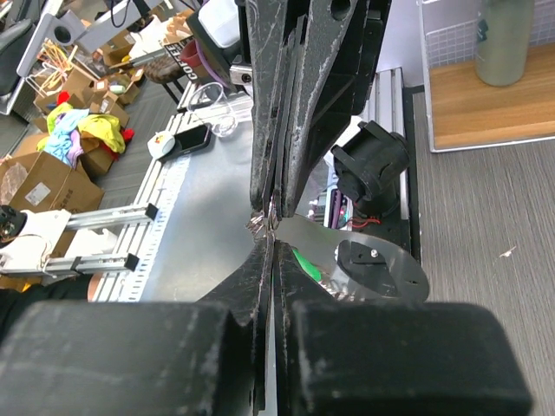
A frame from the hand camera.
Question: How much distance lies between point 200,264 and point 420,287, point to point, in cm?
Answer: 45.2 centimeters

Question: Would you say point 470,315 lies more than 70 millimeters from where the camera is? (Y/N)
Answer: N

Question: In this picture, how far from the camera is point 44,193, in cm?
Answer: 195.4 centimeters

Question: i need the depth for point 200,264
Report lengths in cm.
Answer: 59.7 centimeters

